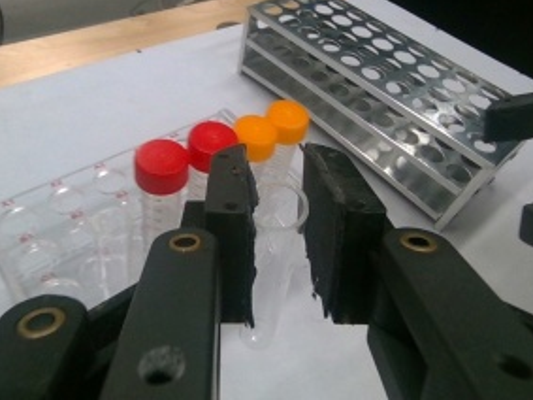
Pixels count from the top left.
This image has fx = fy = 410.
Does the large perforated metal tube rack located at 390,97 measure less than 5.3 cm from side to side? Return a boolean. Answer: false
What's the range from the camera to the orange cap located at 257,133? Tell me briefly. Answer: About 17.9 cm.
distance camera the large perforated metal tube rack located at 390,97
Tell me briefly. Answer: Depth: 30.1 cm.
